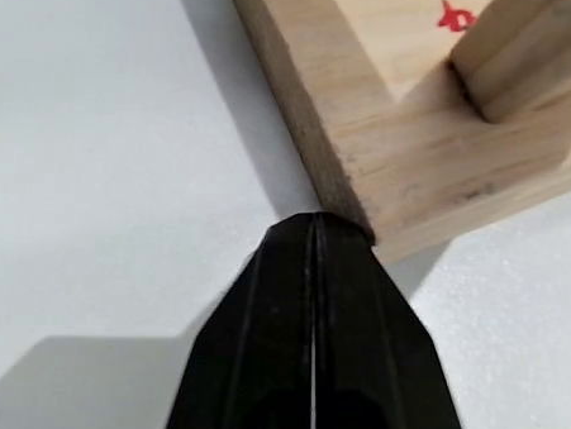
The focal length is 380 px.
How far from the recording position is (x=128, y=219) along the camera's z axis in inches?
4.06

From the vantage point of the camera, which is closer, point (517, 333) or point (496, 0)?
point (496, 0)

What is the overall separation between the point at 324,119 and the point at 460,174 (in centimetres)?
3.4

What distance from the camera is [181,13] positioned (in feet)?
0.429

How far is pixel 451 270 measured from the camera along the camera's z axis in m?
0.108

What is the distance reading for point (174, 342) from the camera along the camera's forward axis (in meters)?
0.095

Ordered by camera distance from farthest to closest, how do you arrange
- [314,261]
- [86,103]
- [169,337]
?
[86,103], [169,337], [314,261]

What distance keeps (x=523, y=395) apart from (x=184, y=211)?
10.2 centimetres

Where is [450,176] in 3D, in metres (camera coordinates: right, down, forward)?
(0.038, -0.009, 0.085)

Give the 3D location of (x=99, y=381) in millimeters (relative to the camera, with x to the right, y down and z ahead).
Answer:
(-42, 38, 90)

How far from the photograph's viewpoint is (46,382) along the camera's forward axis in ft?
0.294

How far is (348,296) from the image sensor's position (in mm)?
64

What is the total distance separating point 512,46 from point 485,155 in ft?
0.078

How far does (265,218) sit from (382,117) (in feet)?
0.135

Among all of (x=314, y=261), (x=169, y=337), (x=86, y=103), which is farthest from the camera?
(x=86, y=103)

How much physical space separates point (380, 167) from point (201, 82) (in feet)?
0.219

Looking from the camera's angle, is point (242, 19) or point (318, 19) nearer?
point (318, 19)

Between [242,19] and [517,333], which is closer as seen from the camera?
[517,333]

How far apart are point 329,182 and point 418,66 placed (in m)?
0.039

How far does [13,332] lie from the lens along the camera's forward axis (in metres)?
0.093

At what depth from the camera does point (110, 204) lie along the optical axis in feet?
0.342

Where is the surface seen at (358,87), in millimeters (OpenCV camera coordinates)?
(18, -31, 92)

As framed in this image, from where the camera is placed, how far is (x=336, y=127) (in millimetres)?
87
